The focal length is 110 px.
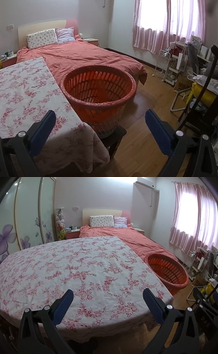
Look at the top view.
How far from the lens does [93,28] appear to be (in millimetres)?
2749

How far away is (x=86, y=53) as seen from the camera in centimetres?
151.3

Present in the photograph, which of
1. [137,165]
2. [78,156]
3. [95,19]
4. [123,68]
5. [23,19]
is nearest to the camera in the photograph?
[78,156]

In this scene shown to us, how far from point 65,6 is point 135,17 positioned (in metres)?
1.746

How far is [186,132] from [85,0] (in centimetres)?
342.2

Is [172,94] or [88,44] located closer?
[172,94]

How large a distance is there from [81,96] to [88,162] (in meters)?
0.341

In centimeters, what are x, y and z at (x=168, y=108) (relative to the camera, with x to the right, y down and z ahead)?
(81.7, 28.2, 132.5)

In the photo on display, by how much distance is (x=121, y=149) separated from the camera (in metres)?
0.875

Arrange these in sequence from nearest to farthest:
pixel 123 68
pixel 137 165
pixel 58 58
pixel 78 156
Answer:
1. pixel 78 156
2. pixel 137 165
3. pixel 123 68
4. pixel 58 58

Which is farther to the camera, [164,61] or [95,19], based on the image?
[95,19]

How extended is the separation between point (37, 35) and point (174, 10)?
2.900 m

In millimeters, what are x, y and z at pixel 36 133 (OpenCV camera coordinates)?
(-57, 37, 67)

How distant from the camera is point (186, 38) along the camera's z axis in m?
1.515

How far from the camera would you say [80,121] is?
8.80 inches

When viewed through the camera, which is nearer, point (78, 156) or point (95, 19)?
point (78, 156)

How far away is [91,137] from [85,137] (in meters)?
0.016

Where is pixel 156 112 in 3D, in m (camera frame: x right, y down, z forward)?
(0.602, 0.311, 1.269)

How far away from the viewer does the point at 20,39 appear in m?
1.554

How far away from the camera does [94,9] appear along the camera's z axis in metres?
2.442

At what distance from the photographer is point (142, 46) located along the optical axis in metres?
2.445

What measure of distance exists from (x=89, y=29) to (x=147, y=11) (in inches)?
64.76

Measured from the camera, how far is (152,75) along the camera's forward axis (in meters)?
2.118
